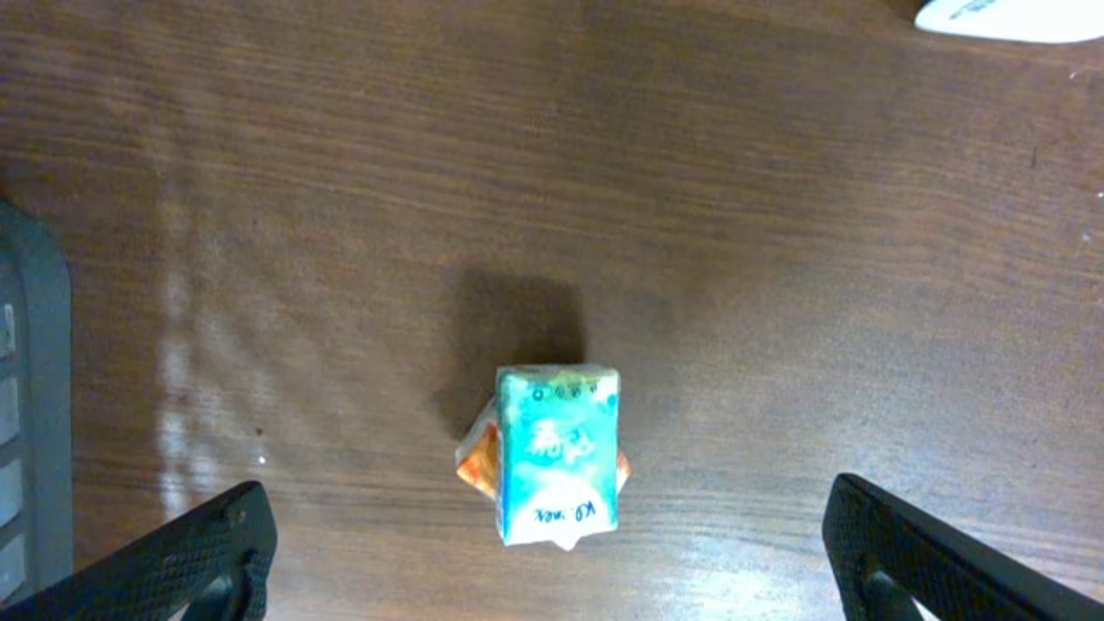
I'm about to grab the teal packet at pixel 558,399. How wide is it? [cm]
5.2 cm.

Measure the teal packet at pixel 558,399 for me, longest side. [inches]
3.2 in.

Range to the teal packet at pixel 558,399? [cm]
23.7 cm.

